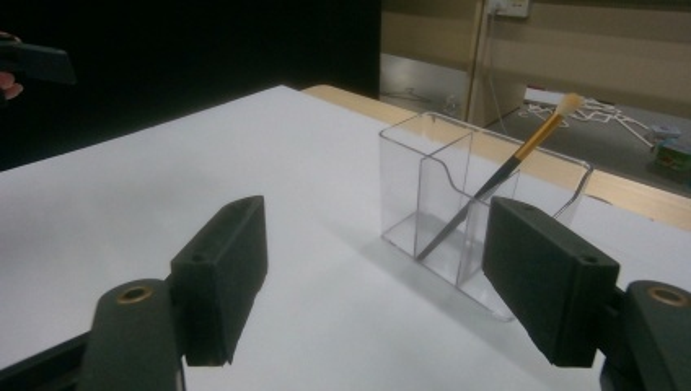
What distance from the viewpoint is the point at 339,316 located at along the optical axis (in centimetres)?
25.0

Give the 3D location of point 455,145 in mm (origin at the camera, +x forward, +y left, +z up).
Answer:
(251, -79, 37)

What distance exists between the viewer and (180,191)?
1.296 ft

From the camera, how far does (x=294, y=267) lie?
0.954 feet

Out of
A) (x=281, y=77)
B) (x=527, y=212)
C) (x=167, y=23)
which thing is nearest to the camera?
(x=527, y=212)

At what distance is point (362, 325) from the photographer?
0.243 metres

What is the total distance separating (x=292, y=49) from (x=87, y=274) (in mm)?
1005

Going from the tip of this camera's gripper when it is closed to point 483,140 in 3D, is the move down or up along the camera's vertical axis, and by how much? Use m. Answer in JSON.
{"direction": "up", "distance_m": 0.049}

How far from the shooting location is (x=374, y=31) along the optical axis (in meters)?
1.336

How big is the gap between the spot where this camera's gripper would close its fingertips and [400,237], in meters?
0.186

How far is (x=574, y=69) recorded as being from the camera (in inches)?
52.45

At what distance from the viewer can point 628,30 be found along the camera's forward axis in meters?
1.162

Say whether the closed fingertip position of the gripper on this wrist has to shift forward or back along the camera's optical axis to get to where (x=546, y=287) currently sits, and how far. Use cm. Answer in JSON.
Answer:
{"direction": "back", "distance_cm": 3.9}

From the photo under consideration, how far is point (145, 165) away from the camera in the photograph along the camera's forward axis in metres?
0.447

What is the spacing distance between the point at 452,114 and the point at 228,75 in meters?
1.380

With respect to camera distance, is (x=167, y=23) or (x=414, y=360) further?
(x=167, y=23)

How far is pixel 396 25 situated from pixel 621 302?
198.2 centimetres

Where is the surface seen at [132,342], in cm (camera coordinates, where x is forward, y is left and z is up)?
(5.3, 3.2, -2.2)

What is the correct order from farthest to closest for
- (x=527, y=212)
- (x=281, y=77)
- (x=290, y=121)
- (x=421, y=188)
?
(x=281, y=77)
(x=290, y=121)
(x=421, y=188)
(x=527, y=212)

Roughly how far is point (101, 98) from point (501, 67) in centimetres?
148.2

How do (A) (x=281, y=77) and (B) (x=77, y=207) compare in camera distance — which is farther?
(A) (x=281, y=77)

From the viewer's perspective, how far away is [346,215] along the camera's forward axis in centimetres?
34.2

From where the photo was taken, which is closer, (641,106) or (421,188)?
(421,188)

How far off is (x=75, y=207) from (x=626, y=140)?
2115 millimetres

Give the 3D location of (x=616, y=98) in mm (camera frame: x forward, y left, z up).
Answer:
(1274, -991, 358)

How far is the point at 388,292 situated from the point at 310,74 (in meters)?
1.100

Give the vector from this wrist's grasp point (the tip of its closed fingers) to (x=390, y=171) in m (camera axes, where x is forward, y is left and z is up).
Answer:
(0.154, -0.026, 0.027)
